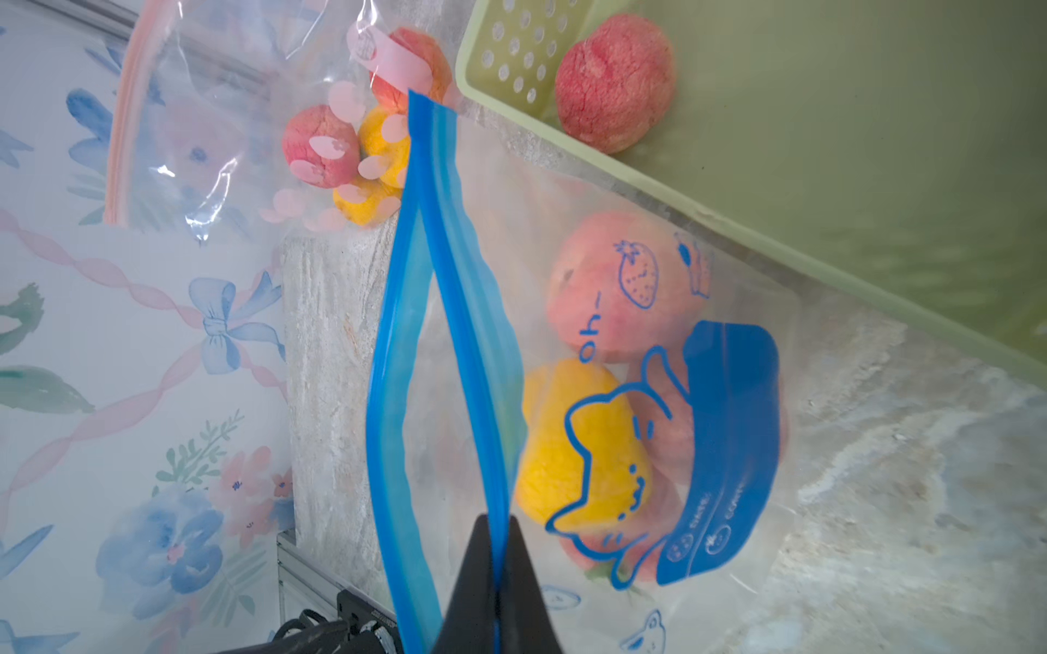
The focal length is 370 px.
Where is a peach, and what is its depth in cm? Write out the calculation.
Location: (616, 76)
Edges: (577, 43), (654, 124)
Apparent size = sqrt((654 - 577)^2 + (124 - 43)^2) = 112 px
Actual size: about 6.3 cm
Depth = focal length * actual size / apparent size = 370 * 6.3 / 112 = 20.8 cm
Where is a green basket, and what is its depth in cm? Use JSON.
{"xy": [848, 141], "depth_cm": 18.7}
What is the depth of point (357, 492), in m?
0.464
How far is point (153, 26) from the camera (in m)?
0.205
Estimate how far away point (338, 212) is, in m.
0.363
